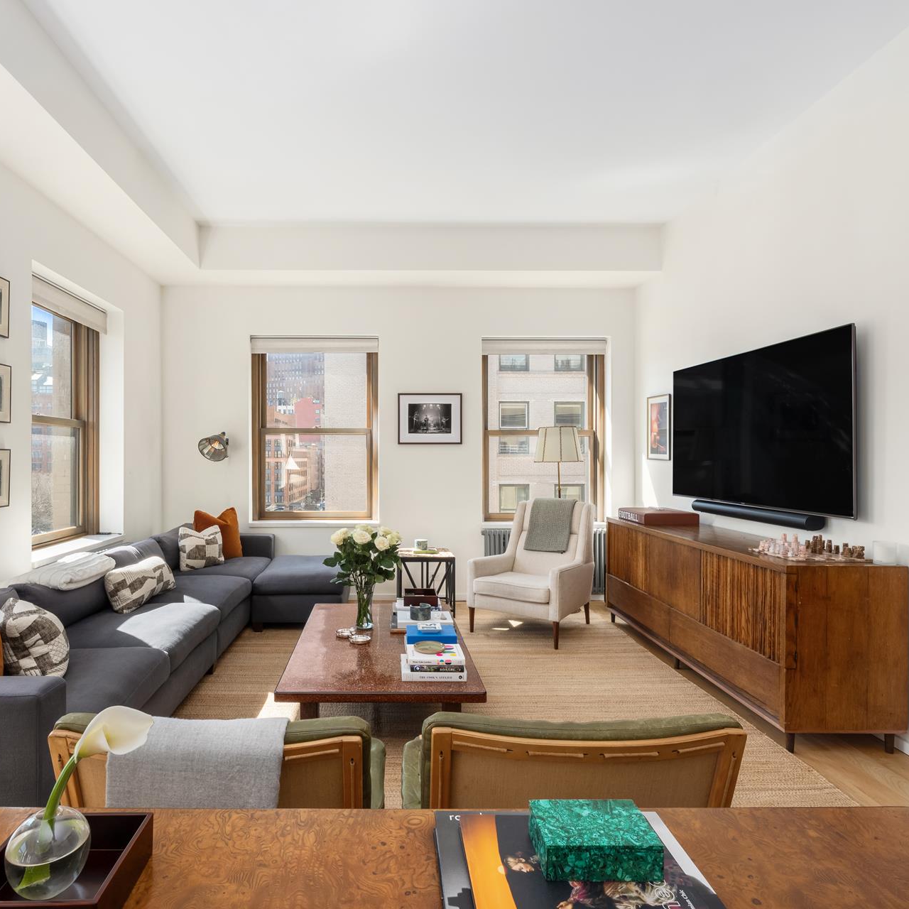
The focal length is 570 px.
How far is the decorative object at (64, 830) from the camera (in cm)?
82.0
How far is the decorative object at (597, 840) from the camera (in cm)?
89.3
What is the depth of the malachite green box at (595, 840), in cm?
89.3
